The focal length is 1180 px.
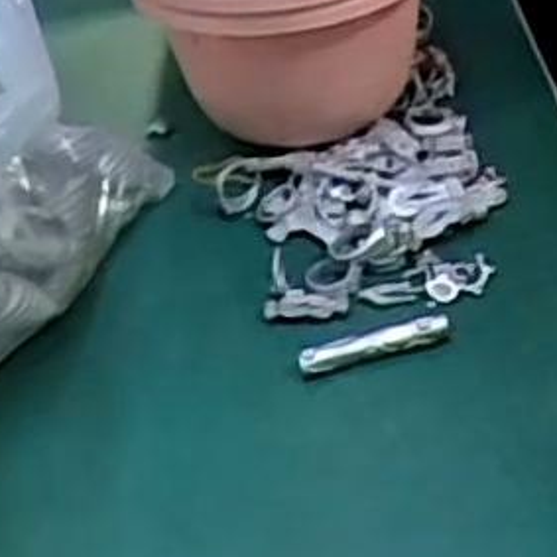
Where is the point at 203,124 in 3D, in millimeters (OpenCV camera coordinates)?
(-39, -80, 610)

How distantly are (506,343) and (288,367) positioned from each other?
8.8cm

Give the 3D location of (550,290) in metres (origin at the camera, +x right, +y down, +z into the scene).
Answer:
(0.114, 0.005, 0.492)

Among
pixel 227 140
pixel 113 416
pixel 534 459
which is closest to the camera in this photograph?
pixel 534 459

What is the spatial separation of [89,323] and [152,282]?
1.30 inches

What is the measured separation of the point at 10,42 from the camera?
377 millimetres

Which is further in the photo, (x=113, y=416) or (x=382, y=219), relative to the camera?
(x=382, y=219)

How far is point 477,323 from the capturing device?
1.580 feet

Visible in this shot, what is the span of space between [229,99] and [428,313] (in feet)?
0.520

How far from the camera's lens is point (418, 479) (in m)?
0.430

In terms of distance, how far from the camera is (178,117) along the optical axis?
0.624m

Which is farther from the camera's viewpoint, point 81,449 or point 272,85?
point 272,85

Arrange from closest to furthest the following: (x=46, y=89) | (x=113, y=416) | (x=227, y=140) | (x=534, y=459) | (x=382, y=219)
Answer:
(x=46, y=89) → (x=534, y=459) → (x=113, y=416) → (x=382, y=219) → (x=227, y=140)

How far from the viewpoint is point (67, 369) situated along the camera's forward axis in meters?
0.499

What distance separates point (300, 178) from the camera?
55.4 centimetres

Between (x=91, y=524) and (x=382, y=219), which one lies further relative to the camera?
(x=382, y=219)

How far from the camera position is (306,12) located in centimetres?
50.6

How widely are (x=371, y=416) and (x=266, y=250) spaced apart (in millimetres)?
108

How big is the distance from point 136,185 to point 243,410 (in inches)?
5.58

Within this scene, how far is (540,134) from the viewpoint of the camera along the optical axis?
0.572m

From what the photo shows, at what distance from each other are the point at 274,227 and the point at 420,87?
0.123 metres

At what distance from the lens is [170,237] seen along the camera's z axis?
0.552 m

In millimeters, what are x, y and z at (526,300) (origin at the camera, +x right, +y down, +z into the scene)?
(103, 9, 490)
